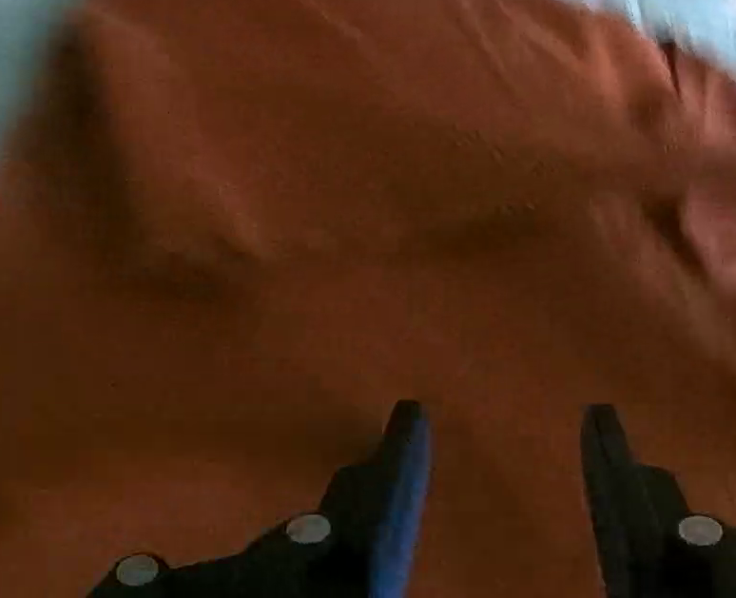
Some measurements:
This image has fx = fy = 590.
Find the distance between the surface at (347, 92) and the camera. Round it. 0.19 m
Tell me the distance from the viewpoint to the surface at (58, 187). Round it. 0.15 m
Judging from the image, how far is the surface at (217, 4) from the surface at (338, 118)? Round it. 0.06 m
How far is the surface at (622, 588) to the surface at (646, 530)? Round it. 0.01 m
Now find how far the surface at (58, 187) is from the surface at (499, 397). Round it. 0.14 m
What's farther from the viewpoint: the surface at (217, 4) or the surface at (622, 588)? The surface at (217, 4)
